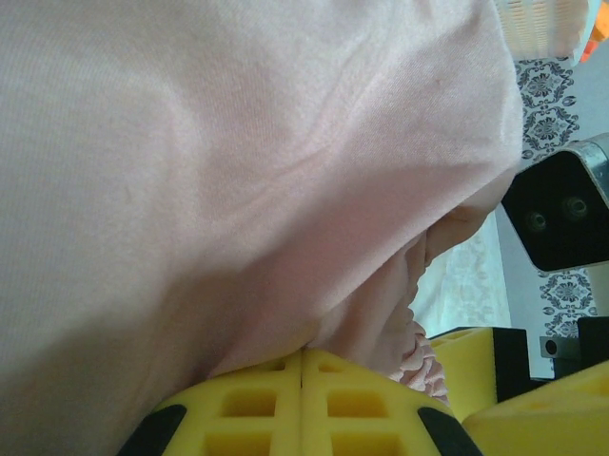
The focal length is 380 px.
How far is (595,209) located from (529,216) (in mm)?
25

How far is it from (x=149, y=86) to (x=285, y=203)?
1.41 inches

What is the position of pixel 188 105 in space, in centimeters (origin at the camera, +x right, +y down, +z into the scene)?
(-1.9, -2.2, 6.6)

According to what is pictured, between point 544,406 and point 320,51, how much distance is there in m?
0.08

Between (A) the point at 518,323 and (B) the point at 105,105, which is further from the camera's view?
(A) the point at 518,323

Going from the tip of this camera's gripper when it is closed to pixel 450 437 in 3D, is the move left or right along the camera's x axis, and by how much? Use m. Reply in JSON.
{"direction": "right", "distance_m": 0.022}

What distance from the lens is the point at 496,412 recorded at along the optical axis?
0.07 meters

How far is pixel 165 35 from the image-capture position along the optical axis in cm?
6.2

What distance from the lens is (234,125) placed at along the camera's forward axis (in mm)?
72

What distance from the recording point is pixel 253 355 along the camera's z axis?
0.08 m

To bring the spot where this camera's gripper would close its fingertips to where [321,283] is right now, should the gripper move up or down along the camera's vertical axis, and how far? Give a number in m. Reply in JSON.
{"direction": "up", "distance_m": 0.023}

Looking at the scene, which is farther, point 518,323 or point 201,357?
point 518,323

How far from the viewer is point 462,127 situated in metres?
0.11

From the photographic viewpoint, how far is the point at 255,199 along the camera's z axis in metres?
0.08

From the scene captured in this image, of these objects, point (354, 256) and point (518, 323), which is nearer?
point (354, 256)

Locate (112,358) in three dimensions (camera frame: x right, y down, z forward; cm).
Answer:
(-3.1, 2.1, 6.2)

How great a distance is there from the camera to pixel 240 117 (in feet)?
0.24

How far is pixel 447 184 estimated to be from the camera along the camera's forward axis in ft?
0.34

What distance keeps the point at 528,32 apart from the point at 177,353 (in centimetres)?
37.3

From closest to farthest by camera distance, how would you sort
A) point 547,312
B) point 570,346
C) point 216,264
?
point 216,264 < point 570,346 < point 547,312

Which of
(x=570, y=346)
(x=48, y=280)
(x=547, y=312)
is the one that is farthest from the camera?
(x=547, y=312)

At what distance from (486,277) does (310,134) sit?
388 millimetres

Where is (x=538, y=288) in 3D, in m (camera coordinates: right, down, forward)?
(0.361, 0.086, 0.558)

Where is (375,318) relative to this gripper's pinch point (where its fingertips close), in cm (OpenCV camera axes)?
(2.0, -1.1, 0.7)

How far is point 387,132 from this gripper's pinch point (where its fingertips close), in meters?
0.06

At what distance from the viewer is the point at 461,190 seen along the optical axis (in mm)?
104

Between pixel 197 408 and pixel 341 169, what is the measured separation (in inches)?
2.38
